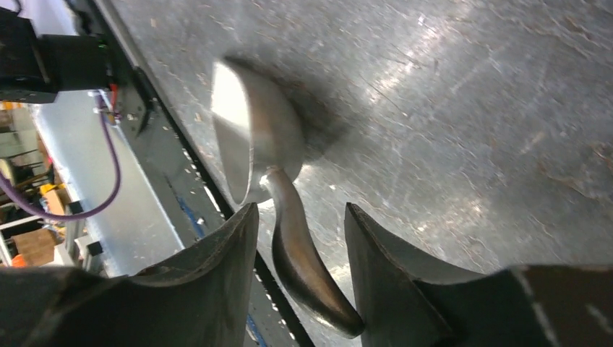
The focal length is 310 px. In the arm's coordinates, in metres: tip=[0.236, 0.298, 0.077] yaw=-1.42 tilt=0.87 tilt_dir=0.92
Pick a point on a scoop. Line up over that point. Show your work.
Scoop: pixel (260, 140)
Spot straight below the gripper: (369, 176)
Gap right in the image ~ -0.048 m
Gap up in the image ~ 0.025 m
Image right, in the arm's axes = (cos(yaw), sin(yaw)) = (cos(-1.42), sin(-1.42)) = (0.150, -0.989)
Image up, in the arm's axes = (-sin(yaw), cos(yaw)) = (0.989, 0.150)
Move = gap right * image right + gap up * image up = -0.048 * (0.150, -0.989) + 0.025 * (0.989, 0.150) = (0.018, 0.051) m
New position = tip + move = (0.236, 0.298) + (0.018, 0.051) = (0.254, 0.349) m
Length of the move = sqrt(0.018**2 + 0.051**2) = 0.054 m
Lined up to begin with (within 0.02 m)? 0.054 >= 0.02, so no
